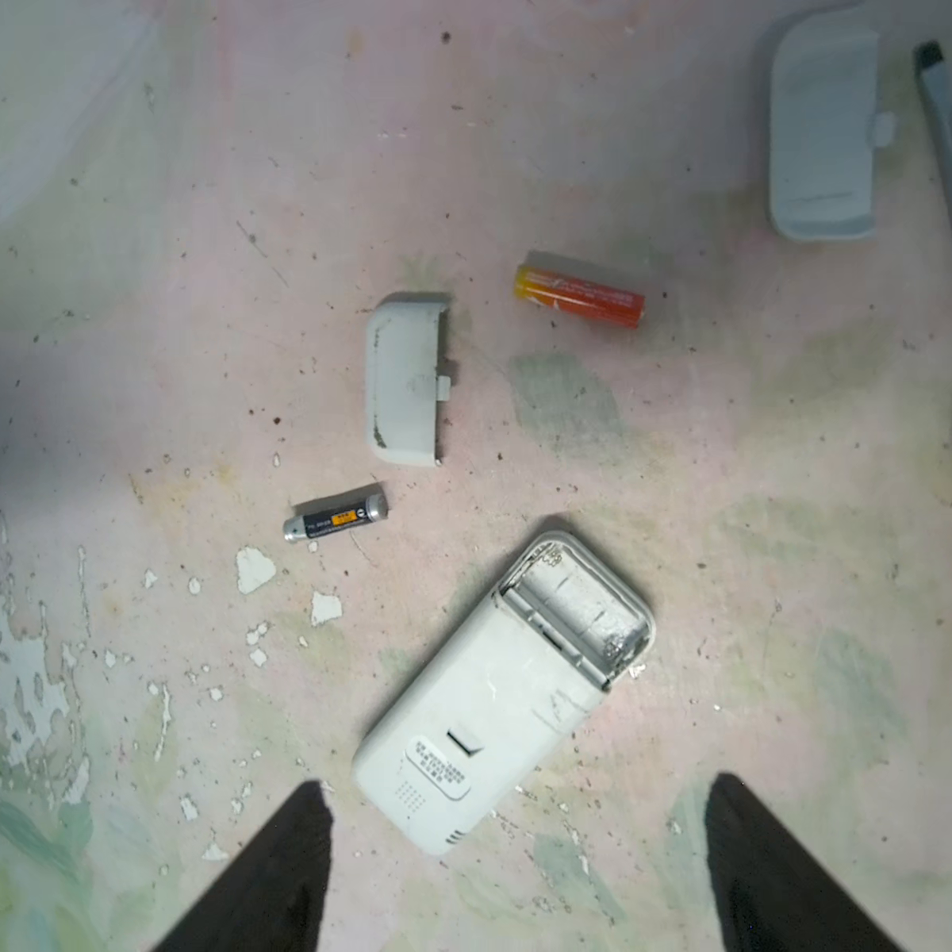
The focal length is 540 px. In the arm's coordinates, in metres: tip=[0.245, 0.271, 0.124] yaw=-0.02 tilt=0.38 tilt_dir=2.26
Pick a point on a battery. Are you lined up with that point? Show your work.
Battery: pixel (346, 517)
Where the gripper would land: (578, 589)
Gap right in the picture ≈ -0.088 m
Gap up in the picture ≈ 0.023 m
Picture right, in the arm's axes = (cos(yaw), sin(yaw)) = (cos(-0.02), sin(-0.02)) = (1.000, -0.020)
Picture up, in the arm's axes = (-sin(yaw), cos(yaw)) = (0.020, 1.000)
Move = gap right × picture right + gap up × picture up = -0.088 × (1.000, -0.020) + 0.023 × (0.020, 1.000) = (-0.088, 0.025) m
Goal = tip + move = (0.245, 0.271) + (-0.088, 0.025) = (0.157, 0.296) m
Distance to move = √((-0.088)² + 0.025²) = 0.091 m
Lined up (within 0.02 m)? 0.091 ≥ 0.02, so no
